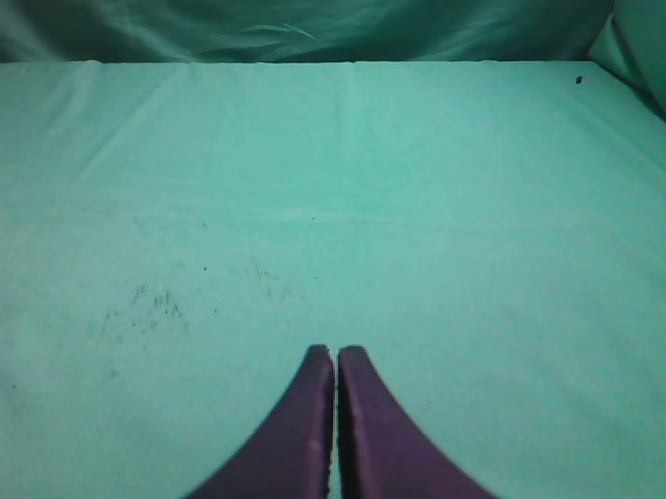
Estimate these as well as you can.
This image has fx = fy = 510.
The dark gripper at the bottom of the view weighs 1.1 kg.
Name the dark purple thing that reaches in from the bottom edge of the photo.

a robot gripper

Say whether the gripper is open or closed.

The gripper is closed or very nearly closed.

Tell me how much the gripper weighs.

1.1 kg

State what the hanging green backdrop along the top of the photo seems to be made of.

It seems to be made of fabric.

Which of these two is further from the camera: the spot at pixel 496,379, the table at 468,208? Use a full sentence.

Depth comparison of the spot at pixel 496,379 and the table at 468,208: the farther is the table at 468,208.

